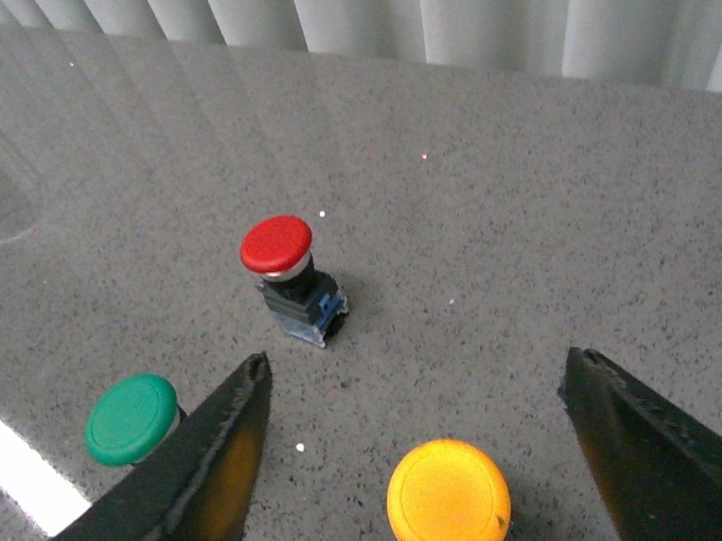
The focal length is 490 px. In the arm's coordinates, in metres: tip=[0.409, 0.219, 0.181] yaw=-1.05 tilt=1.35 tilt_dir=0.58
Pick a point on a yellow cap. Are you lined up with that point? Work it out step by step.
Yellow cap: pixel (450, 498)
Spot straight below the gripper: (440, 506)
Offset right in the picture ≈ 0.003 m
Offset up in the picture ≈ 0.002 m
Picture right, in the arm's axes = (cos(yaw), sin(yaw)) = (cos(-1.05), sin(-1.05)) = (0.498, -0.867)
Picture up, in the arm's axes = (-sin(yaw), cos(yaw)) = (0.867, 0.498)
Move = offset right × picture right + offset up × picture up = 0.003 × (0.498, -0.867) + 0.002 × (0.867, 0.498) = (0.003, -0.002) m
Goal = tip + move = (0.409, 0.219) + (0.003, -0.002) = (0.412, 0.217) m
Length of the move = √(0.003² + (-0.002)²) = 0.004 m
Lined up (within 0.02 m)? 0.004 < 0.02, so yes
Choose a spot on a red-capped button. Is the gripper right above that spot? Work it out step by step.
Red-capped button: pixel (276, 244)
Spot straight below the gripper: (440, 506)
Offset right in the picture ≈ -0.071 m
Offset up in the picture ≈ 0.133 m
Picture right, in the arm's axes = (cos(yaw), sin(yaw)) = (cos(-1.05), sin(-1.05)) = (0.498, -0.867)
Picture up, in the arm's axes = (-sin(yaw), cos(yaw)) = (0.867, 0.498)
Move = offset right × picture right + offset up × picture up = -0.071 × (0.498, -0.867) + 0.133 × (0.867, 0.498) = (0.080, 0.128) m
Goal = tip + move = (0.409, 0.219) + (0.080, 0.128) = (0.489, 0.347) m
Length of the move = √(0.080² + 0.128²) = 0.151 m
Lined up (within 0.02 m)? 0.151 ≥ 0.02, so no
